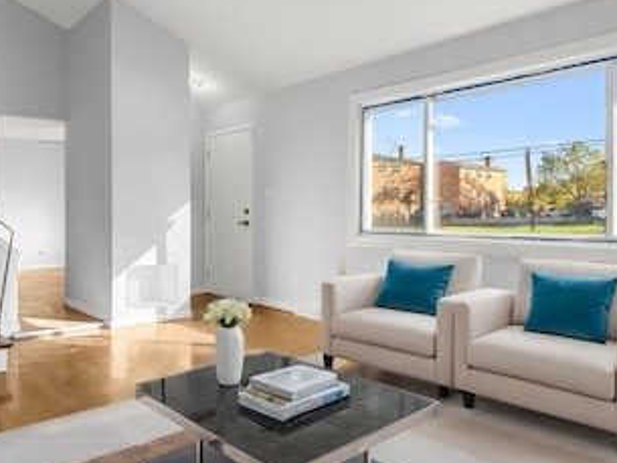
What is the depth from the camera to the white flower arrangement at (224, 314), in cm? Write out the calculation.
Edges: (204, 312), (251, 312)
Real size parallel to the image plane ≈ 20.6 cm
Size in pixels = 251 − 204 = 47 px
Focal length ≈ 560 px
Distance from the camera = focal length × real size ÷ size in pixels = 560 × 20.6 ÷ 47 = 245.4 cm
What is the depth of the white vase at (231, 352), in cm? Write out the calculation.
Edges: (229, 326), (229, 387)
Real size parallel to the image plane ≈ 26.7 cm
Size in pixels = 387 − 326 = 61 px
Distance from the camera = focal length × real size ÷ size in pixels = 560 × 26.7 ÷ 61 = 245.1 cm
